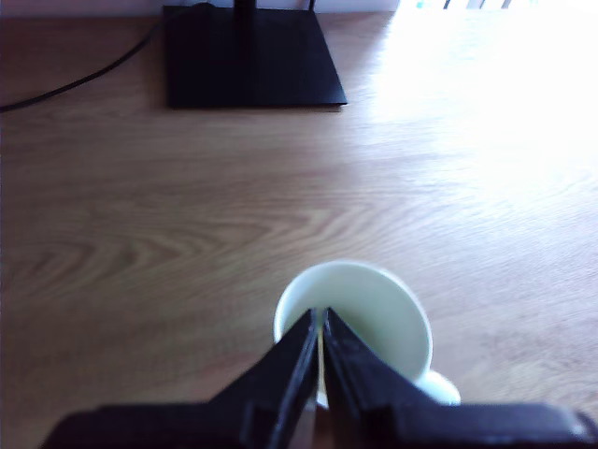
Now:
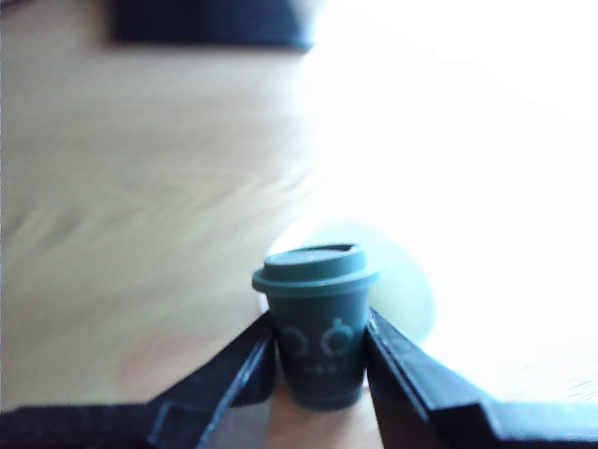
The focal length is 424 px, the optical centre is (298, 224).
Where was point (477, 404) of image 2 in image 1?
on the gripper
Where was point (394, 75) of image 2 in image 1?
[453, 97]
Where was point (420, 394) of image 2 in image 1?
on the gripper
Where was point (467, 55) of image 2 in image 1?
[533, 80]
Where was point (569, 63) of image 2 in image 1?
out of view
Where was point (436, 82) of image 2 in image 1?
[495, 106]
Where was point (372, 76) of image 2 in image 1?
[430, 97]
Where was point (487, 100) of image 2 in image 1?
[546, 126]
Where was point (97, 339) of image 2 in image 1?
[159, 309]
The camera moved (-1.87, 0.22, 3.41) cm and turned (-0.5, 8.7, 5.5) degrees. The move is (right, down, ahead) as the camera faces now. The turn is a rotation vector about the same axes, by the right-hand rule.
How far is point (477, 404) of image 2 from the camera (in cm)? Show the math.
Match in image 1: it moves with the camera, so can't triangulate
Depth ≈ 5.8 cm
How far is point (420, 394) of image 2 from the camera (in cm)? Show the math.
Match in image 1: it moves with the camera, so can't triangulate
Depth ≈ 8.1 cm
